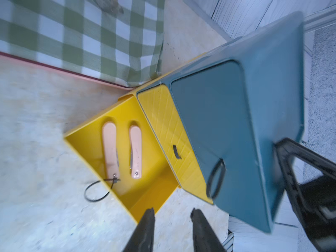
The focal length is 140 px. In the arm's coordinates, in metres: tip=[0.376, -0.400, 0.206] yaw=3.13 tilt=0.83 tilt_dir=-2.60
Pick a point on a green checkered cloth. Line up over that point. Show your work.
Green checkered cloth: at (72, 32)
Spot straight below the gripper: (90, 159)
Gap right in the picture: about -0.019 m
Gap up in the picture: about 0.177 m
Picture right, in the arm's axes = (cos(yaw), sin(yaw)) = (cos(3.13), sin(3.13)) = (-1.000, 0.012)
Picture up, in the arm's axes = (-sin(yaw), cos(yaw)) = (-0.012, -1.000)
Move = gap right * picture right + gap up * picture up = -0.019 * (-1.000, 0.012) + 0.177 * (-0.012, -1.000) = (0.017, -0.177) m
Target = tip + move = (0.376, -0.400) + (0.017, -0.177) = (0.393, -0.577) m
Length of the move = sqrt(0.017^2 + (-0.177)^2) = 0.178 m
Lined up before moving (within 0.02 m)? 0.178 >= 0.02, so no
